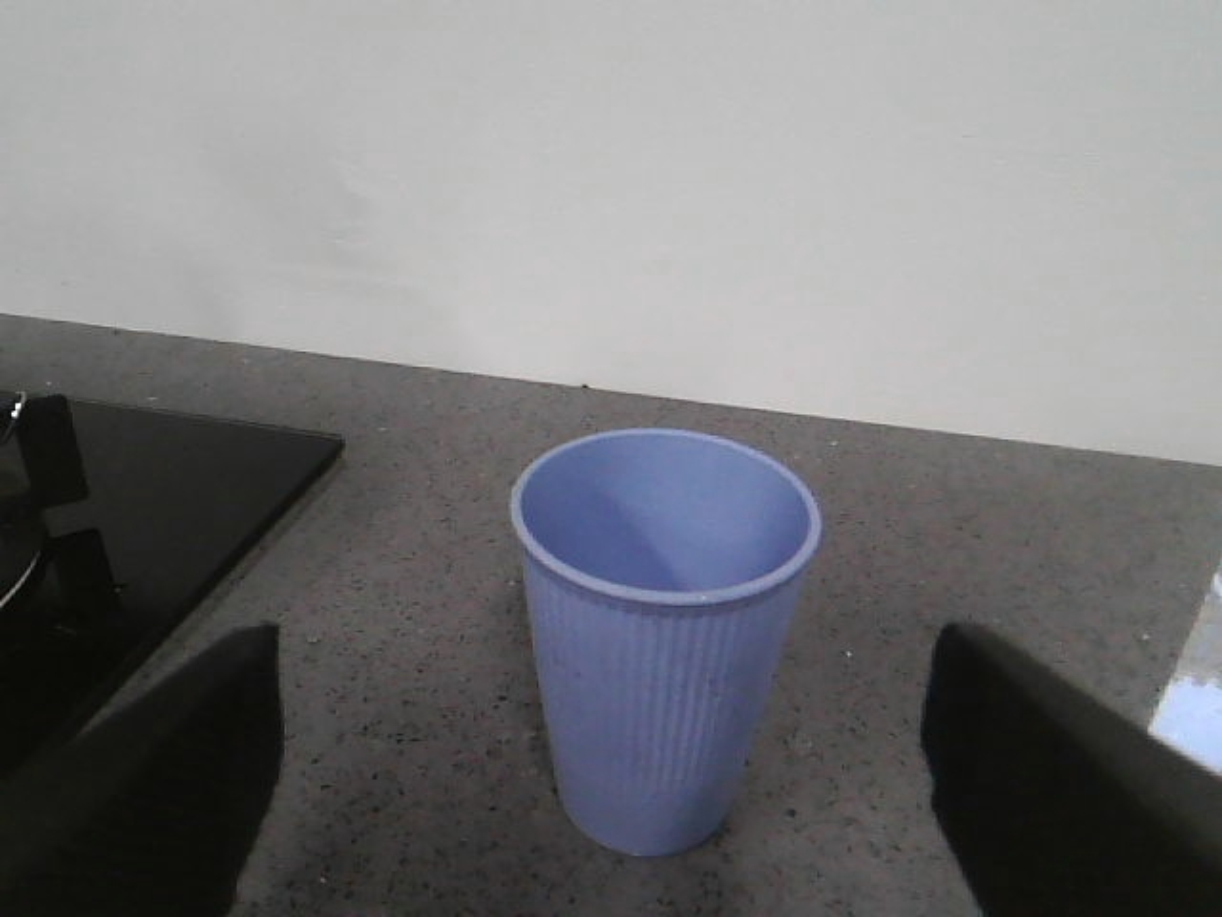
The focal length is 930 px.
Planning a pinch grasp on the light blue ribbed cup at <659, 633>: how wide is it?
6.9 cm

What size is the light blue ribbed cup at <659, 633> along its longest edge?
12.0 cm

